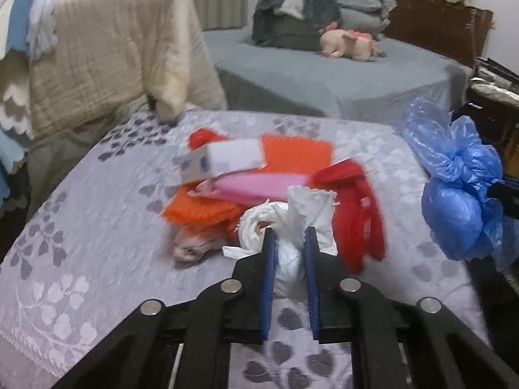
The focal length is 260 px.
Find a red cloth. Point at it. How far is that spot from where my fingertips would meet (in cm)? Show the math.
Where the fingertips would meet: pixel (288, 235), depth ≈ 13.1 cm
Red cloth: pixel (356, 222), depth ≈ 25.0 cm
Ahead = object depth - fingertip depth = 25.0 - 13.1 = 11.9 cm
Right of the fingertips ≈ 6.8 cm
Down from the fingertips ≈ 2.0 cm
Distance = √(ahead² + right² + down²) = √(11.9² + 6.8² + 2.0²) = 13.9 cm
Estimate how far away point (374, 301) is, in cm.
6.6
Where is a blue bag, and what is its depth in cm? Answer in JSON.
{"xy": [468, 224], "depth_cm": 12.8}
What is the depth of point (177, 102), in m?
0.435
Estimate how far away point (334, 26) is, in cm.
123.0
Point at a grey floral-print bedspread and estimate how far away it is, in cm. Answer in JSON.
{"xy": [95, 249], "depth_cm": 22.4}
